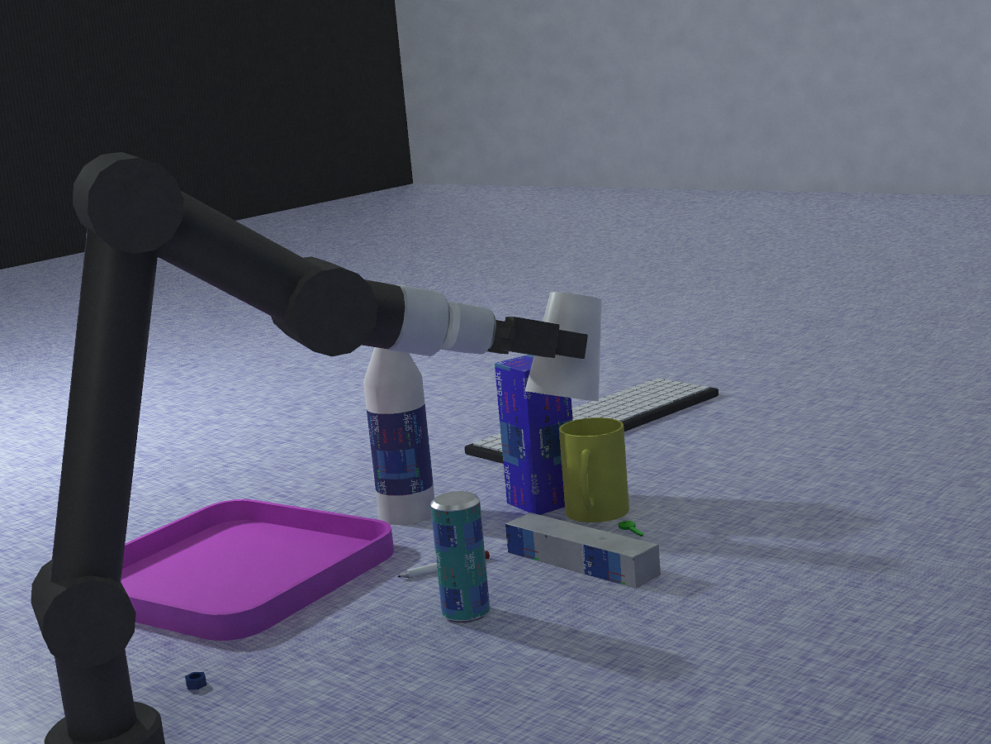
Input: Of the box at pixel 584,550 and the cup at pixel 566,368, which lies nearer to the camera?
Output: The cup sits closer.
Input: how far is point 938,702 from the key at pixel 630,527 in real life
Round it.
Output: approx 0.5 meters
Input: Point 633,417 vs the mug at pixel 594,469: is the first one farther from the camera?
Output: Yes.
